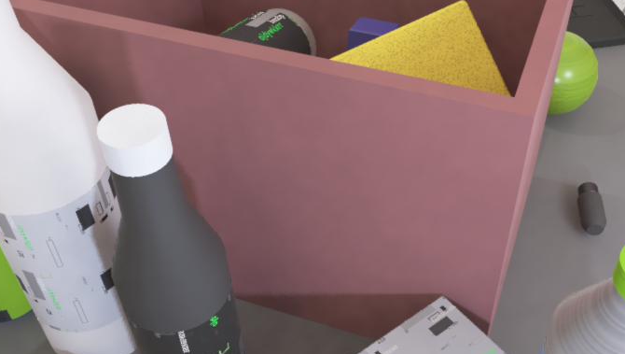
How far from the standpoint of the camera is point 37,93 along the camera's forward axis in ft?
1.266

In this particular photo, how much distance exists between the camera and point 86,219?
43.4 cm

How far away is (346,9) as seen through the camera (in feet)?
1.900

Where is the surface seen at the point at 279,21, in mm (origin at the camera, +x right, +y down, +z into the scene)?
(-24, -115, 565)

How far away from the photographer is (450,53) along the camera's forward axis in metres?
0.466

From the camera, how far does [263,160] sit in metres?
0.440

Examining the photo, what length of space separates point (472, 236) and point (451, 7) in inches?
5.84

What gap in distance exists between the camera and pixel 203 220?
392 millimetres

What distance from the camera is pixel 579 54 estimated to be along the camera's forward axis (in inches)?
25.25

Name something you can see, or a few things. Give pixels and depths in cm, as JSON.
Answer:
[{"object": "bottle", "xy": [172, 275], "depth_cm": 37.5}, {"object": "plug", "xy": [590, 208], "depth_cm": 57.8}]

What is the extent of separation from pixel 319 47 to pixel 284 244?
0.195 m

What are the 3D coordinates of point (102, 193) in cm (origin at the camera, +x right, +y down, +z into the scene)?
(-12.0, 1.0, 43.8)

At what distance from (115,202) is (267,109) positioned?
11.4 centimetres

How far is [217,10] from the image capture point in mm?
628

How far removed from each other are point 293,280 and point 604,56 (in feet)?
1.411
